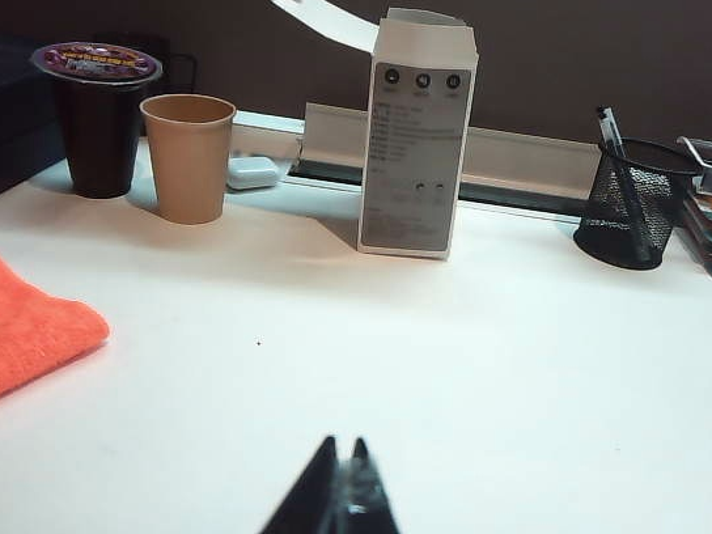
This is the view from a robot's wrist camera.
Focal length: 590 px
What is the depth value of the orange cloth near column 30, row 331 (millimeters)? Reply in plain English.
Depth: 334mm.
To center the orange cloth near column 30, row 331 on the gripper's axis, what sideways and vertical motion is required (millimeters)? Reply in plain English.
The in-plane displacement from the gripper axis to the orange cloth near column 30, row 331 amounts to 200mm left and 137mm down.
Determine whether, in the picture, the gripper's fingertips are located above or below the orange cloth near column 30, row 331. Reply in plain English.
In the picture, the gripper's fingertips are below the orange cloth near column 30, row 331.
